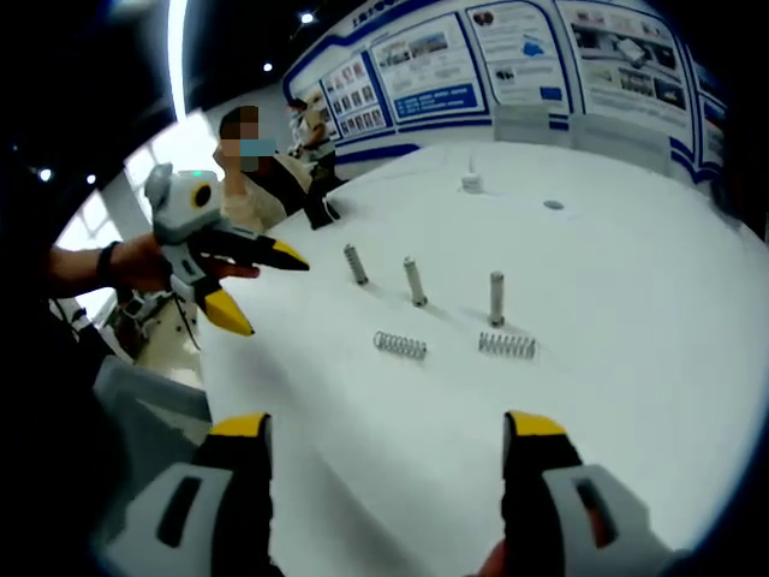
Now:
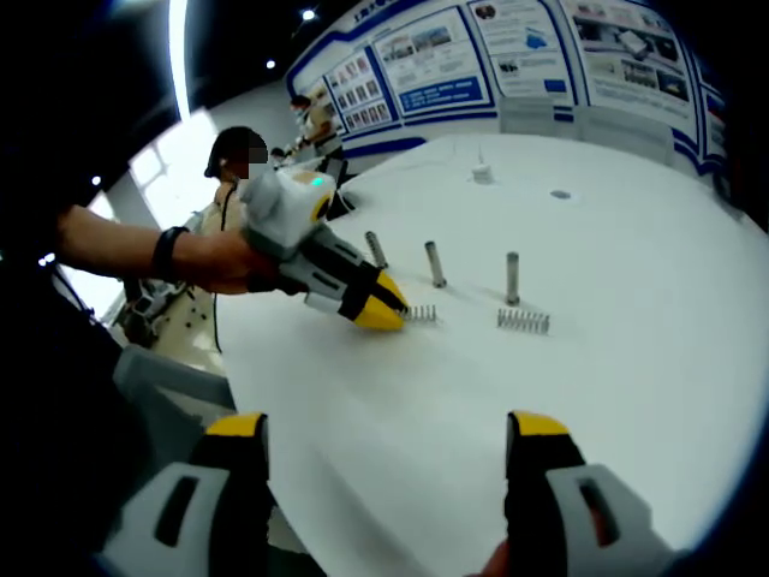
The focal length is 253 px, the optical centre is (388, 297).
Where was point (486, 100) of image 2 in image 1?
[480, 107]
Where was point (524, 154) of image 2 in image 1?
[516, 163]
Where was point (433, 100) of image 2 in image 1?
[427, 106]
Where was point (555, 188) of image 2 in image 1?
[548, 198]
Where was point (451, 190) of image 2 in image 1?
[439, 200]
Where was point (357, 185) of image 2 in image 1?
[344, 193]
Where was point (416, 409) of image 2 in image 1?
[389, 436]
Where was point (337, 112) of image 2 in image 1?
[331, 117]
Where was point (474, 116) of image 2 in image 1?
[468, 123]
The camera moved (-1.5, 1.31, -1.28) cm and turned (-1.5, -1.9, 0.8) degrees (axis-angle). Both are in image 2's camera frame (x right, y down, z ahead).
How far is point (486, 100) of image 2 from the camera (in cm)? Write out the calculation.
Same point in image 1: (480, 107)
Lens distortion: too large to triangulate
Estimated depth ≈ 157.2 cm
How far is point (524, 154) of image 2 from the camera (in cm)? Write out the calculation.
Same point in image 1: (516, 163)
Lens distortion: too large to triangulate
Estimated depth ≈ 56.3 cm
